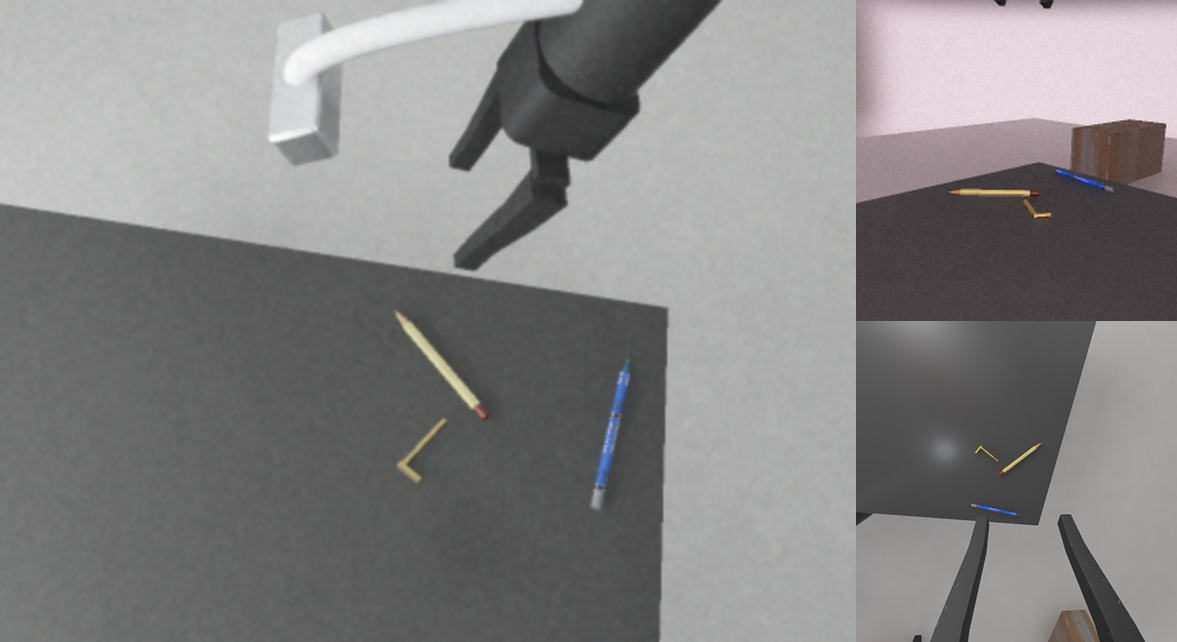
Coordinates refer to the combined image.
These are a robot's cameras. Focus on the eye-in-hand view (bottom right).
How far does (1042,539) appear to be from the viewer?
1.39 m

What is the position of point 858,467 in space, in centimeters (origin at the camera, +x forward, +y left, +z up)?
(32.2, 36.4, 3.2)

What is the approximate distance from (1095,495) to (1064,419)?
116.5 cm

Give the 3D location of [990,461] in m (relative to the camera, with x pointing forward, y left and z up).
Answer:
(0.366, 0.068, 0.049)

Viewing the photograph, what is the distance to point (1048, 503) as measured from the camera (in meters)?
1.26

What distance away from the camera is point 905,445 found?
1.058 ft

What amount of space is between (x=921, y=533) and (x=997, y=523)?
2.070 feet

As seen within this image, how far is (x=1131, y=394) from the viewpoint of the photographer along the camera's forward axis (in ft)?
3.50

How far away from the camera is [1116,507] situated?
1.41m

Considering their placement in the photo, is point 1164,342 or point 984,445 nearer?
point 984,445

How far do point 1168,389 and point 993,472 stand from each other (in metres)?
1.52

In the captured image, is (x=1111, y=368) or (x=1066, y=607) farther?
(x=1066, y=607)

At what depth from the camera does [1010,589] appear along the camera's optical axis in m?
1.56

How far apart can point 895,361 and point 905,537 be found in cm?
131.7

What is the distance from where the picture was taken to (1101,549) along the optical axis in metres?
1.57

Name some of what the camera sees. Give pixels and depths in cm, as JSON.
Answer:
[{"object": "hex key", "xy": [986, 452], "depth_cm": 35.1}, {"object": "pen", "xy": [993, 509], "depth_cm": 40.6}, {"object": "pencil", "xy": [1019, 459], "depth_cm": 36.8}]

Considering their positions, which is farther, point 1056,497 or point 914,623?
point 914,623

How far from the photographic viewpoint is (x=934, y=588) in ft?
4.55
